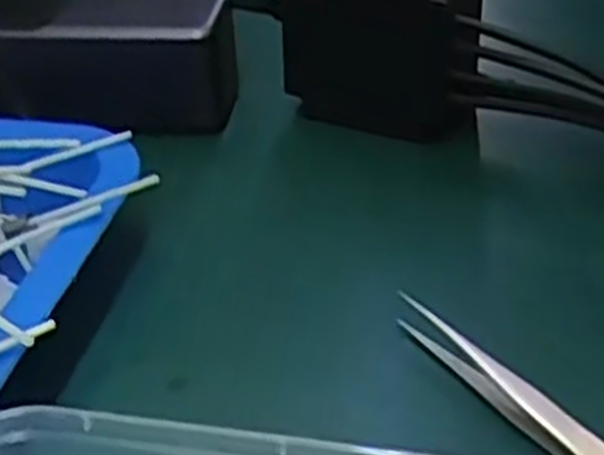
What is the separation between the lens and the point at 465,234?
0.365 meters

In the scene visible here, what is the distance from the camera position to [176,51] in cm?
40.7

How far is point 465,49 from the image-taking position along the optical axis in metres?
0.389

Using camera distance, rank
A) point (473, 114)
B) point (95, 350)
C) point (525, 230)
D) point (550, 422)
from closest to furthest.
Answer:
point (550, 422) → point (95, 350) → point (525, 230) → point (473, 114)

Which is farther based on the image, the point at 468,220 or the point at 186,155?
the point at 186,155

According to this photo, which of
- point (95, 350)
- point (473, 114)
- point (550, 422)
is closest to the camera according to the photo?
point (550, 422)

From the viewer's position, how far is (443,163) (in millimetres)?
402

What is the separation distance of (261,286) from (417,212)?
0.075m

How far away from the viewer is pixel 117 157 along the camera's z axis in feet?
1.172

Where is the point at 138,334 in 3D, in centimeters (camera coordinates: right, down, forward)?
(-5.5, 3.6, 32.5)

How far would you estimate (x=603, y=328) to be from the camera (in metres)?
0.325

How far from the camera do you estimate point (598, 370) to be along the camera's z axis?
1.025 ft

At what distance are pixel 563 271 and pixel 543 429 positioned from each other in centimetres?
9.3

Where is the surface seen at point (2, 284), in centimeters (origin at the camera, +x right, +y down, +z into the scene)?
(-9.6, 1.8, 31.3)

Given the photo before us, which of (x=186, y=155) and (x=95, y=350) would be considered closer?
(x=95, y=350)

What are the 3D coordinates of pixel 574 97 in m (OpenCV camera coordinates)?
(0.109, -0.052, 0.377)

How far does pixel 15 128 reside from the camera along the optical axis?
1.239 feet

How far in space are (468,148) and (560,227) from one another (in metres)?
0.059

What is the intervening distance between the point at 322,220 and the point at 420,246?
0.039 meters

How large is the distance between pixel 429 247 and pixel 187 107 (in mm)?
132

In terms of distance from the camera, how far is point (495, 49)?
15.06 inches

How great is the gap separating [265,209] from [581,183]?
0.129 metres
